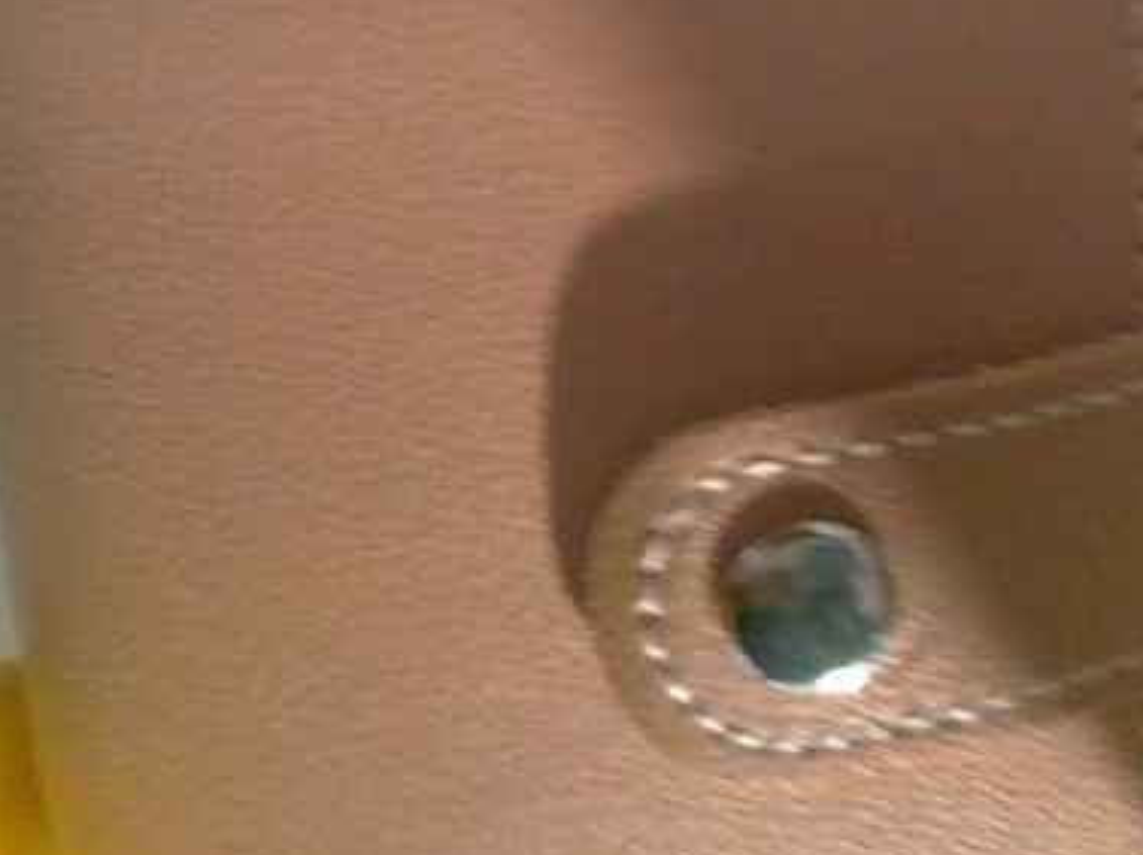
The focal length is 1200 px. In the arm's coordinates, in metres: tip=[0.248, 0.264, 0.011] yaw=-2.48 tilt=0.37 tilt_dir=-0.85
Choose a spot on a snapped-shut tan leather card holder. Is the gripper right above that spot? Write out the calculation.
Snapped-shut tan leather card holder: at (501, 89)
Where the gripper would land: (647, 721)
Gap right in the picture ≈ -0.007 m
Gap up in the picture ≈ 0.047 m
Picture right, in the arm's axes = (cos(yaw), sin(yaw)) = (cos(-2.48), sin(-2.48)) = (-0.789, -0.614)
Picture up, in the arm's axes = (-sin(yaw), cos(yaw)) = (0.614, -0.789)
Move = gap right * picture right + gap up * picture up = -0.007 * (-0.789, -0.614) + 0.047 * (0.614, -0.789) = (0.034, -0.033) m
Goal = tip + move = (0.248, 0.264) + (0.034, -0.033) = (0.282, 0.231) m
Length of the move = sqrt(0.034^2 + (-0.033)^2) = 0.047 m
Lined up (within 0.02 m)? 0.047 >= 0.02, so no
